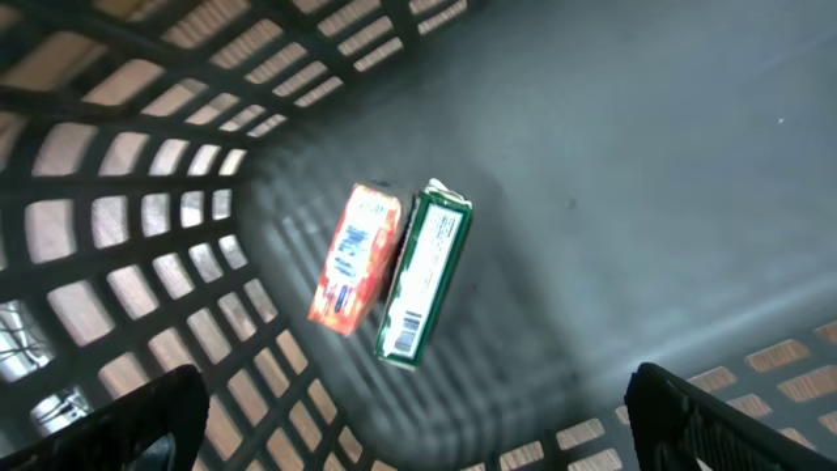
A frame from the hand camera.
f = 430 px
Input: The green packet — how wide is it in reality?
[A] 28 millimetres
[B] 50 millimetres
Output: [A]
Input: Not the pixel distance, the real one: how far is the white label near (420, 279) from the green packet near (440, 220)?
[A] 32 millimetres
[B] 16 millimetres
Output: [A]
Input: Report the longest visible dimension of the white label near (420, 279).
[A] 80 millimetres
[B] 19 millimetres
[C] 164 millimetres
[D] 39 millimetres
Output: [A]
